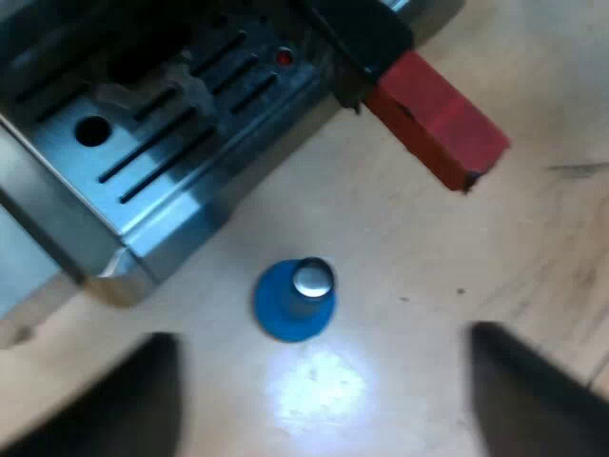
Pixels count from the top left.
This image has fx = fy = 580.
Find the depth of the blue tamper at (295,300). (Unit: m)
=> The blue tamper at (295,300) sits about 0.297 m away.
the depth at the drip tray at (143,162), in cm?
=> 30.9 cm.
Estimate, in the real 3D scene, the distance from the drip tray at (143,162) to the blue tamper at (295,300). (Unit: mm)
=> My estimate is 110 mm.
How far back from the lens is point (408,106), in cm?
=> That's 18.6 cm.
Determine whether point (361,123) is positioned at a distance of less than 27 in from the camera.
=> yes
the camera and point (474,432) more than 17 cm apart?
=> no
